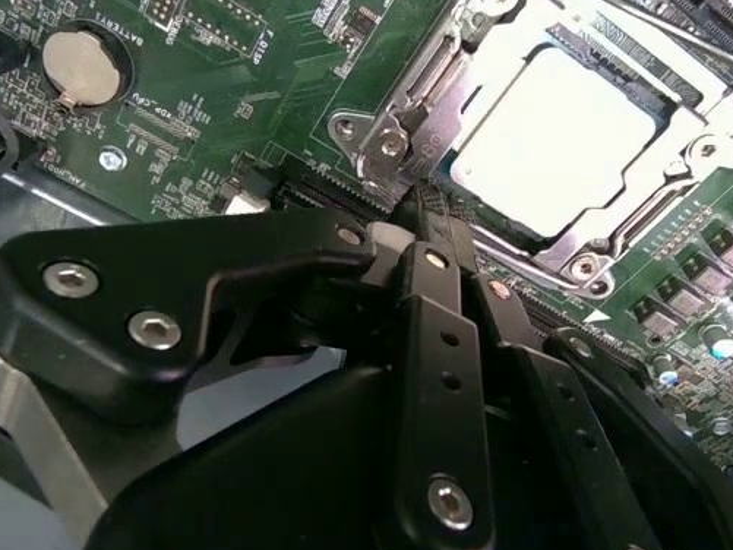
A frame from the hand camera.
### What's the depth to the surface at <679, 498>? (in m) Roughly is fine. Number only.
0.09

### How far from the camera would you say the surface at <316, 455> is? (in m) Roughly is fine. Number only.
0.07

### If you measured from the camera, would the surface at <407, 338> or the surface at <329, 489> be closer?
surface at <329, 489>

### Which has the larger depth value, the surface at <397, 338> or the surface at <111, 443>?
surface at <397, 338>

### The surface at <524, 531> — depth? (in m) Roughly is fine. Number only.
0.07

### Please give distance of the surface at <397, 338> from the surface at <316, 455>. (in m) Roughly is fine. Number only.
0.03

